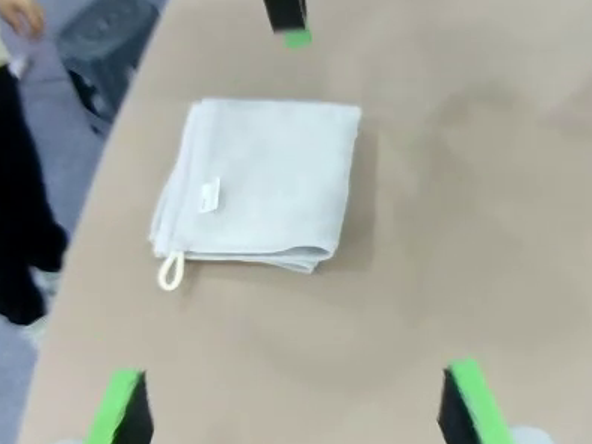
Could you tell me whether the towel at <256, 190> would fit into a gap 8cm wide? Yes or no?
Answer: No
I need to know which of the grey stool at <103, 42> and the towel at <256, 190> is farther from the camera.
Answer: grey stool
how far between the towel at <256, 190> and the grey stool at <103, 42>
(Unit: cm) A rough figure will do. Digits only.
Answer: 111
